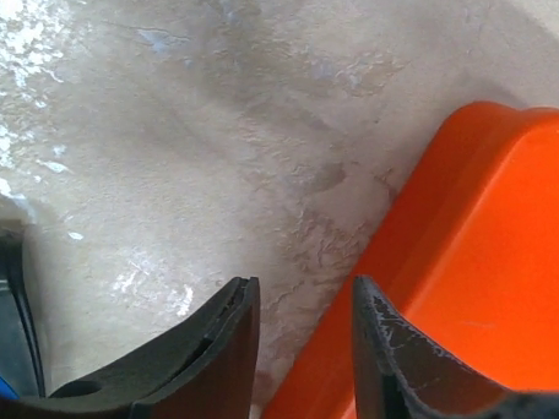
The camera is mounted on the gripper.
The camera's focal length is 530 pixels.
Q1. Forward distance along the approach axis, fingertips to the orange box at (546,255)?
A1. 16 millimeters

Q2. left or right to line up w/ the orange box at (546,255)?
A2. right

